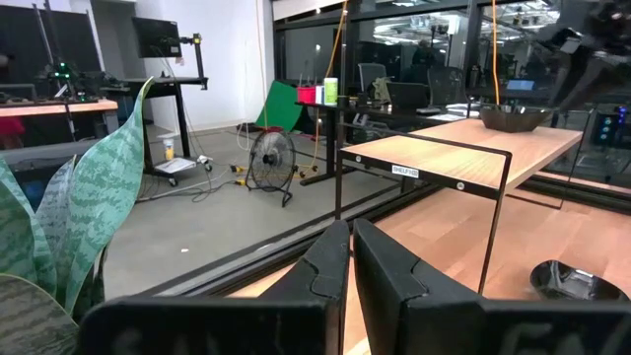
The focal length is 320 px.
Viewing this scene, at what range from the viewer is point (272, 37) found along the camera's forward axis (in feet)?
15.350

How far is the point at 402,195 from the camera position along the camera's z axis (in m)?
0.625

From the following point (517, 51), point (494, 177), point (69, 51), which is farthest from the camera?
point (517, 51)

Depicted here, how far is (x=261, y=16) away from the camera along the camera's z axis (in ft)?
14.969

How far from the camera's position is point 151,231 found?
238.4 cm

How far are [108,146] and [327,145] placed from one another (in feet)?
11.113

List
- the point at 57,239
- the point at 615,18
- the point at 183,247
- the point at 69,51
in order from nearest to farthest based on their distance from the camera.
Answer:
the point at 57,239 → the point at 615,18 → the point at 183,247 → the point at 69,51

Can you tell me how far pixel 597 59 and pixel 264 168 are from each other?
274.6 centimetres

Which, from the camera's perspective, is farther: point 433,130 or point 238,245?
point 238,245

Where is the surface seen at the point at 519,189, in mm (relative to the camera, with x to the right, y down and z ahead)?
(437, 20, 691)

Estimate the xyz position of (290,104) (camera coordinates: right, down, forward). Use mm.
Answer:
(-421, -1146, 4788)

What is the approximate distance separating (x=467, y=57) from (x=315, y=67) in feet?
6.277

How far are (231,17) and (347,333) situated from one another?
488.2 cm

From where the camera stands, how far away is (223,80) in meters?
4.601

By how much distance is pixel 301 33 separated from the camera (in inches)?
170.67

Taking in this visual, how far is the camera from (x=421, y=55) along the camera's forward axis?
3.532 meters

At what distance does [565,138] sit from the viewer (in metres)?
0.493

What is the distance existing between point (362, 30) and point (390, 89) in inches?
63.76

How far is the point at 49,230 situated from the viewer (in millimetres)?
193

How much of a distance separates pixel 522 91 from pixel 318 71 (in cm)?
240.3

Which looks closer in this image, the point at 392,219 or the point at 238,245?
the point at 392,219

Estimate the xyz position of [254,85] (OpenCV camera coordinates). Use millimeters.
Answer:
(-956, -1433, 4799)

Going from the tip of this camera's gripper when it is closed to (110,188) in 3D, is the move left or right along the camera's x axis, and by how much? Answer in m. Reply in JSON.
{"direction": "left", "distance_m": 0.129}

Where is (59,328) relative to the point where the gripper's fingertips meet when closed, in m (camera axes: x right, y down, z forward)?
(-0.139, 0.055, 0.047)

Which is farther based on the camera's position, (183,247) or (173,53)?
(173,53)

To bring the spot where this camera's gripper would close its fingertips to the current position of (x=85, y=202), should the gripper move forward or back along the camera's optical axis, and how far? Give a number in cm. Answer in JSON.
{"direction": "forward", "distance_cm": 7.3}

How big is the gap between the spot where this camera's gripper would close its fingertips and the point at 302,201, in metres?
2.805
